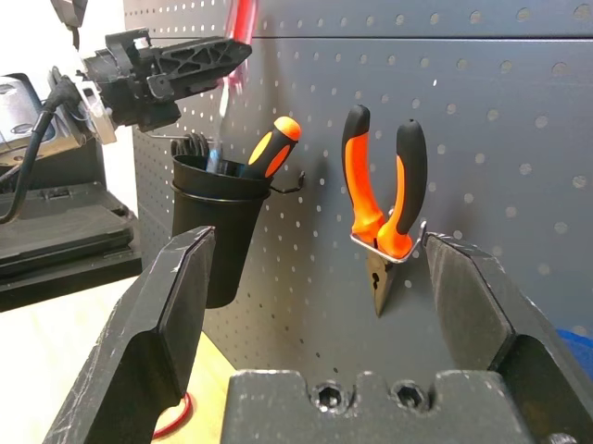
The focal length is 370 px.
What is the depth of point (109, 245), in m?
0.984
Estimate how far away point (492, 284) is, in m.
0.094
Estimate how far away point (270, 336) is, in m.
0.426
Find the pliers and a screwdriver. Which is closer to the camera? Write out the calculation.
Pliers: pixel (390, 238), depth ≈ 22.8 cm
Screwdriver: pixel (274, 147), depth ≈ 27.8 cm
Depths: 22.8 < 27.8
Closer to the camera: pliers
